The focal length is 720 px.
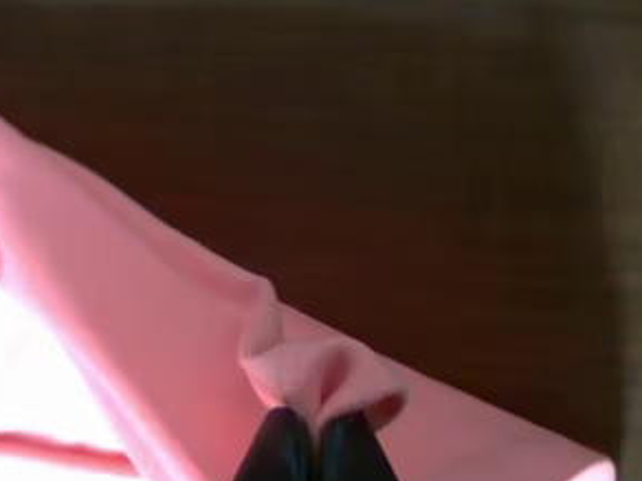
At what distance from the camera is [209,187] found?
241 millimetres

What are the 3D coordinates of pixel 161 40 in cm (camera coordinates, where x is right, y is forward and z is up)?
(-5.4, 24.0, 6.9)

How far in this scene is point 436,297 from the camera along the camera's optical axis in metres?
0.228

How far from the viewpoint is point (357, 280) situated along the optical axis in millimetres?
233

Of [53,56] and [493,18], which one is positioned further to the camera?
[53,56]

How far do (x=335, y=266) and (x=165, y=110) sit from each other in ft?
0.258

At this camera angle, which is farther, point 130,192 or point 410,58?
point 130,192

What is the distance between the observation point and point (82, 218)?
218 mm

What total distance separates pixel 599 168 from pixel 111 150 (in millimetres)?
161

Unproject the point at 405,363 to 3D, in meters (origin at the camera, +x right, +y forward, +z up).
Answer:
(0.027, 0.232, -0.039)

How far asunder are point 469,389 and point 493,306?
28mm

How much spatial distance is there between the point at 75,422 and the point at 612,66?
0.214 meters

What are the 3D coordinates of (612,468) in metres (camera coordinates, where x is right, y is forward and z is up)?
(0.088, 0.219, -0.069)

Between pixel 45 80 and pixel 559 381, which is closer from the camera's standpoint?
pixel 559 381

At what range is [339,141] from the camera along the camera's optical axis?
23.0 centimetres

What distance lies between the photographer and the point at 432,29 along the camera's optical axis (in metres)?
0.220

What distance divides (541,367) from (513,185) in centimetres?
5.7

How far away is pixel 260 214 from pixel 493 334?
0.276ft

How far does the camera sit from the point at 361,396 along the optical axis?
0.310 feet

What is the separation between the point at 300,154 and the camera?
23.3 centimetres

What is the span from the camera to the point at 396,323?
23.1 centimetres
